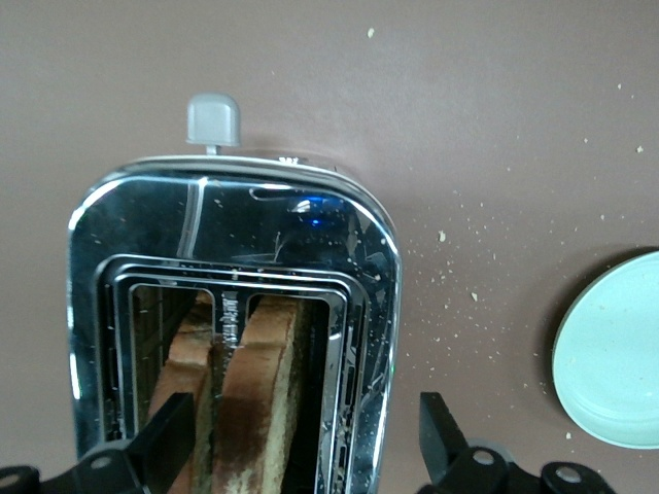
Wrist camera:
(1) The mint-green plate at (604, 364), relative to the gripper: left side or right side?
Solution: right
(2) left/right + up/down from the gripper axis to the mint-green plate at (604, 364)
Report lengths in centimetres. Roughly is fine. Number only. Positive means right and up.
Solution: (27, -7)
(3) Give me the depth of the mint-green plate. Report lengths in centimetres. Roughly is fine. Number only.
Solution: 38
